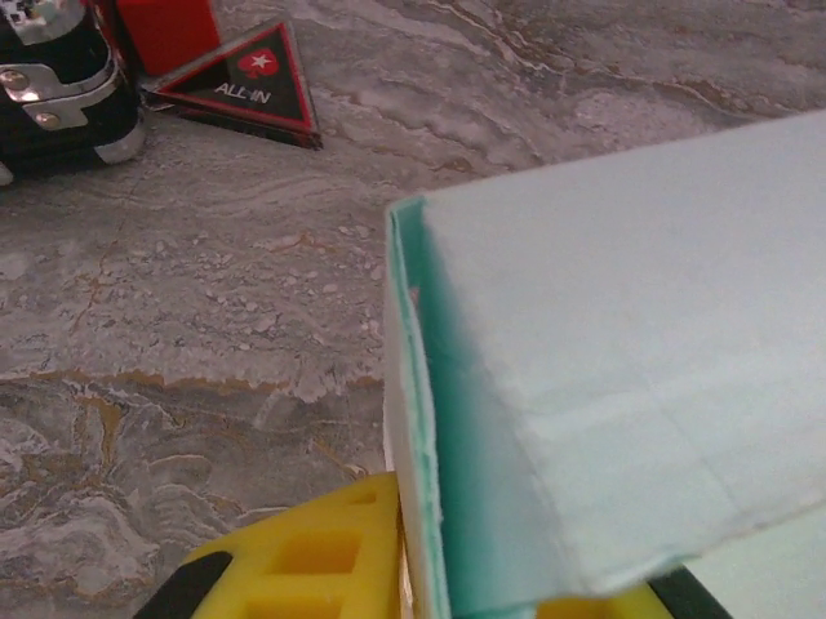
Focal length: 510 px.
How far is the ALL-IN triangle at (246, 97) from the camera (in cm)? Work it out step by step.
Real size ≈ 4.6 cm
Opposite edges: (184, 115), (305, 81)
Apparent size = √((305 − 184)² + (115 − 81)²) = 126 px
Distance = focal length × real size / apparent size = 510 × 4.6 / 126 = 18.6 cm
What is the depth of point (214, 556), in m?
0.06
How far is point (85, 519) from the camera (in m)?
0.13
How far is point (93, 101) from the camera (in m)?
0.14
